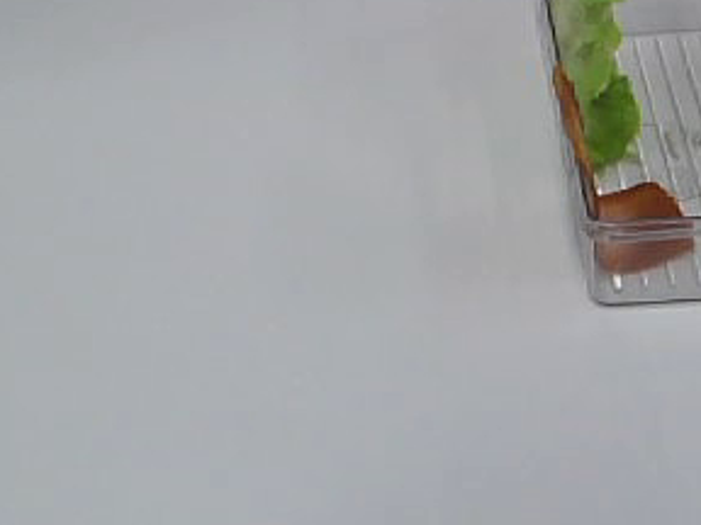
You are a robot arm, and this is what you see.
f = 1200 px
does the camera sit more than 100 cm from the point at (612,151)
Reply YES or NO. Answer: NO
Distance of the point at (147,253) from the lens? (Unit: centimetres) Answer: 50.7 cm
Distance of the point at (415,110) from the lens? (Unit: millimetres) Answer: 559 mm
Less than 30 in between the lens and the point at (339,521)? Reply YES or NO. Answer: YES
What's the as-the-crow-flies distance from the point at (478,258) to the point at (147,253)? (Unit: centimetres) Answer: 13.7 cm
